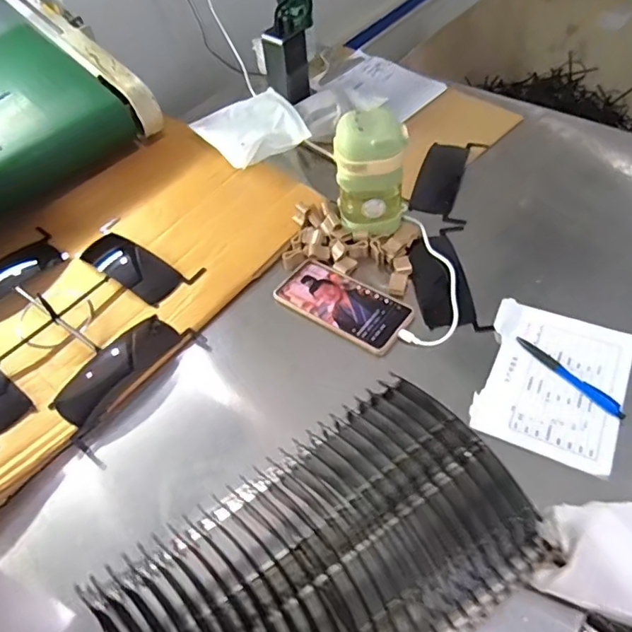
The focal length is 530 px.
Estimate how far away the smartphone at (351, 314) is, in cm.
63.6
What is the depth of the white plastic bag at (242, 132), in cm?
81.5
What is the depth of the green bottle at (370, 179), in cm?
66.6
